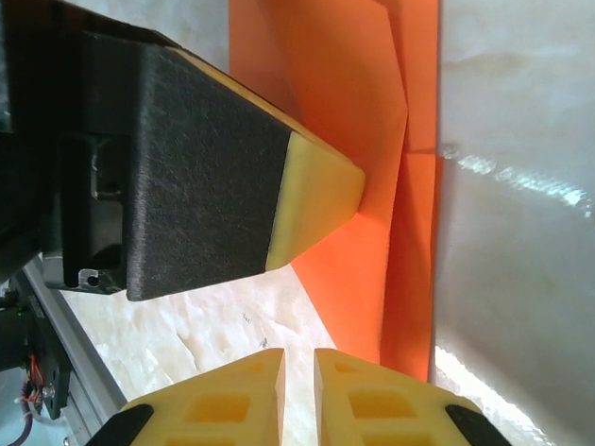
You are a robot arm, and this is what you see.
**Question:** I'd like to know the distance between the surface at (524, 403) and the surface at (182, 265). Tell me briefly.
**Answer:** Roughly 0.091 m in a straight line.

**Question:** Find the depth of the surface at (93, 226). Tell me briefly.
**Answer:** About 0.078 m.

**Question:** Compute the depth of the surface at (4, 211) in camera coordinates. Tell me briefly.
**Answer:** Its depth is about 0.062 m.

